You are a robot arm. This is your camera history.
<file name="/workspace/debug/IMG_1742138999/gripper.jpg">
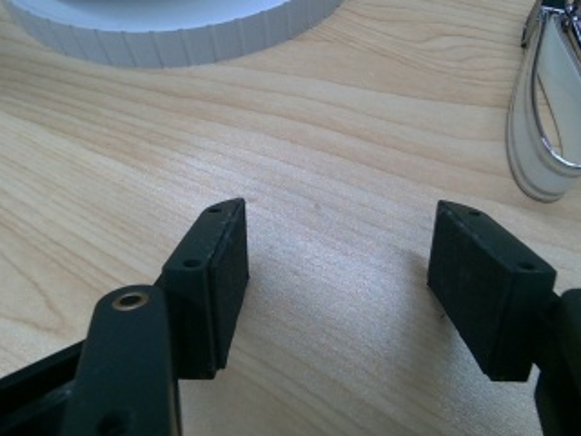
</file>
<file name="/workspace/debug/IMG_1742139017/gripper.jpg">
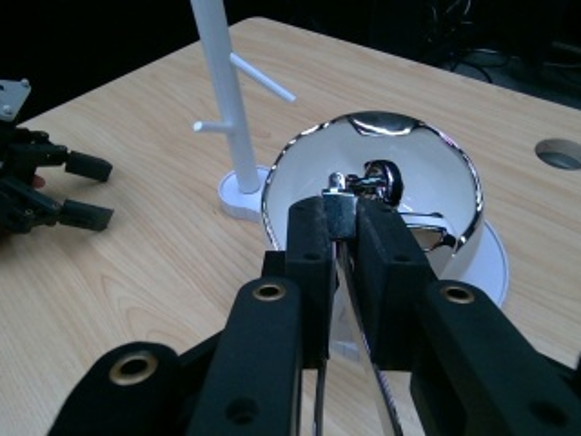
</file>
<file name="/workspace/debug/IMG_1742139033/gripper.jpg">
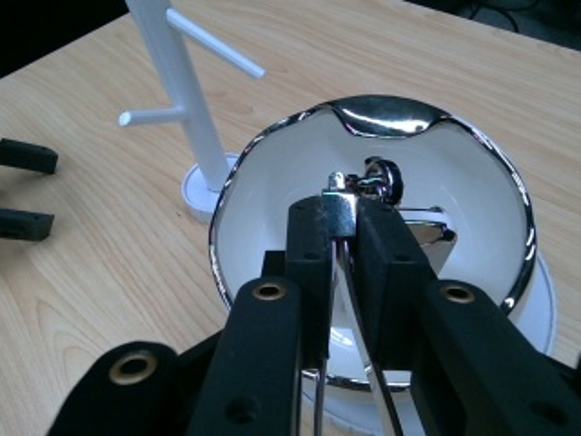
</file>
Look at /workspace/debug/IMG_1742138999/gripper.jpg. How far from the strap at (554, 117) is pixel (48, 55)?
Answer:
191 millimetres
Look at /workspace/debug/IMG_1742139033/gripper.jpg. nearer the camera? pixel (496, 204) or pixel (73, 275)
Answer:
pixel (496, 204)
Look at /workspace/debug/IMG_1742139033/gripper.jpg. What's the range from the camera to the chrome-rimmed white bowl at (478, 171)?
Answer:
163 millimetres
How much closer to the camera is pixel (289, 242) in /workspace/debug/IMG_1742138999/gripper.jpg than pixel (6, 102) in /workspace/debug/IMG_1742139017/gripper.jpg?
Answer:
187 millimetres
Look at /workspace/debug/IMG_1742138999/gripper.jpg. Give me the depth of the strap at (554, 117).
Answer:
133 millimetres
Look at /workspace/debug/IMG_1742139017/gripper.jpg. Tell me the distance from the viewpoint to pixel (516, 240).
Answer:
307 millimetres
